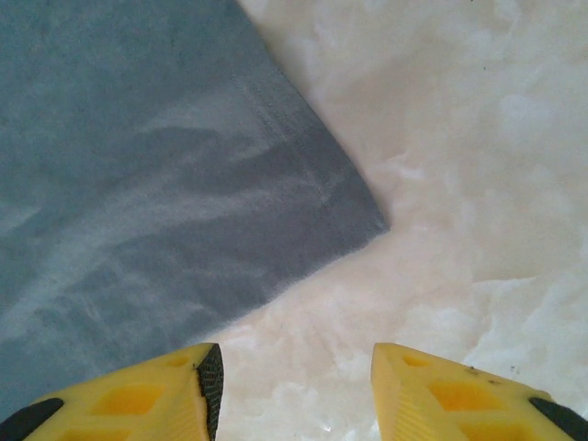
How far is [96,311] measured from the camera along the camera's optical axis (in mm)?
237

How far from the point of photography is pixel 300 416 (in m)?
0.184

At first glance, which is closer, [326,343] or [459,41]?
[459,41]

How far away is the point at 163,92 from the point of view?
0.705ft

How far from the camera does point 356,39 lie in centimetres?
17.1

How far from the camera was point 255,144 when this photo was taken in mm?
192

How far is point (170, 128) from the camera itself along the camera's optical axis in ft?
0.699

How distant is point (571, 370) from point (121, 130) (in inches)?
10.35

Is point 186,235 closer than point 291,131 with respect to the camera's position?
No

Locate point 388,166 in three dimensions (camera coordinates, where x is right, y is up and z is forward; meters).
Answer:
(0.043, 0.027, 0.167)

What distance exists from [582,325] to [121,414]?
163 millimetres

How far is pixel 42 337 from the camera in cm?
25.7

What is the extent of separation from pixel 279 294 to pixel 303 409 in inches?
2.35

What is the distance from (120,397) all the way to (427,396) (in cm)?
5.8

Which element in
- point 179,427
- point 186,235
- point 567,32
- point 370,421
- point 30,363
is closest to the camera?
point 179,427

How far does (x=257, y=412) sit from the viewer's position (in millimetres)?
194

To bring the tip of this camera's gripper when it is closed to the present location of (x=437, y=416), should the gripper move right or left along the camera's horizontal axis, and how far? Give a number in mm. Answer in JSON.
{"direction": "right", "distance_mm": 23}

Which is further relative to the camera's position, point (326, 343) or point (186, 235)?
point (186, 235)

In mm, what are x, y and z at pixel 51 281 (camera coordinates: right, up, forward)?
(-172, -40, 253)

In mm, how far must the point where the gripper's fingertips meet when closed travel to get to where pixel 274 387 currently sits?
109

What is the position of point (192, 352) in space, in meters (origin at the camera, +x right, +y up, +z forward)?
(-0.024, -0.030, 0.084)

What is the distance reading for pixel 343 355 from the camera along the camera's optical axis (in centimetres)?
17.6

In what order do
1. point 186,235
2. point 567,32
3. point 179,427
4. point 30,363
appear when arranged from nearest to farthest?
point 179,427, point 567,32, point 186,235, point 30,363

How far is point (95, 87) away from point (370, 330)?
0.227m

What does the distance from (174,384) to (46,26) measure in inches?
11.52

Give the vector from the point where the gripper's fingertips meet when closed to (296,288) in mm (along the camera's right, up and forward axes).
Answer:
(0, 3, 91)

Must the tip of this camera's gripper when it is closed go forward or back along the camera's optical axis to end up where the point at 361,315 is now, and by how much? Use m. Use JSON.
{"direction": "forward", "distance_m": 0.079}
